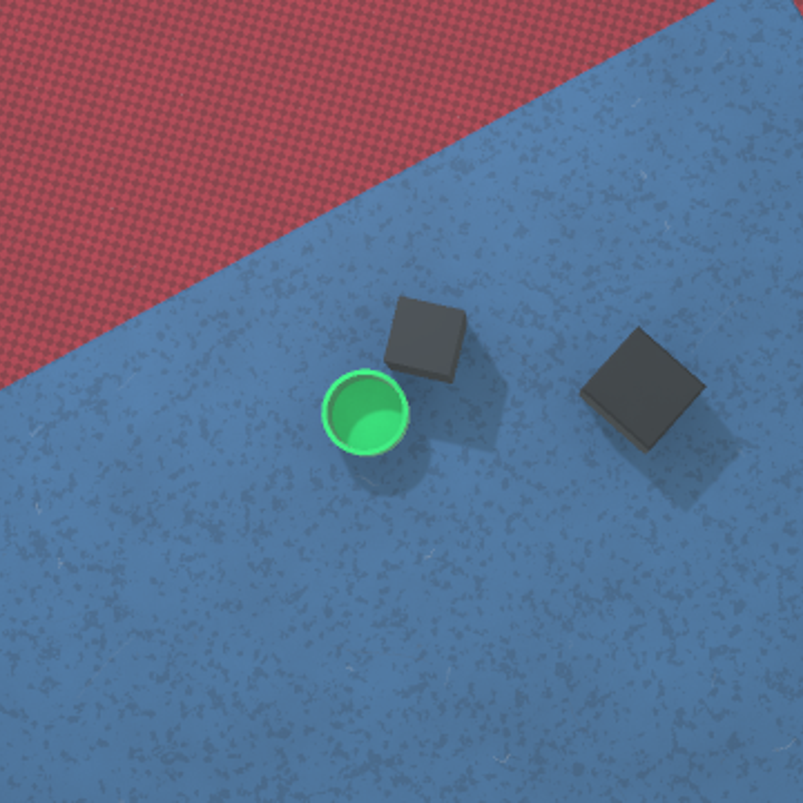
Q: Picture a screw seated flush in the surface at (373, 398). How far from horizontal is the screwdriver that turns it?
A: 90°
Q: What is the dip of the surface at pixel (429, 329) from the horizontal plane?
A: 0°
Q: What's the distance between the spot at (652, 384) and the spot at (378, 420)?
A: 13.2 cm
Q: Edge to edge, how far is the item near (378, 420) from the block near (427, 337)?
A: 0.4 cm
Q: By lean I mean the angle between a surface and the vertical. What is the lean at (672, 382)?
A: 90°
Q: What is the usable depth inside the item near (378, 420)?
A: 1.5 cm
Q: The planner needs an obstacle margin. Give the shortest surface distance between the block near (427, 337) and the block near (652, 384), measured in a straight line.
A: 6.0 cm
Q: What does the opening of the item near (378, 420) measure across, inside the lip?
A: 3.6 cm
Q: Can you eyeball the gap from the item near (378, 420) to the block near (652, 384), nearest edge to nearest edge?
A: 8.1 cm
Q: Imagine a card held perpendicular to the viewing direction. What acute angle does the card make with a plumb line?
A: 81°
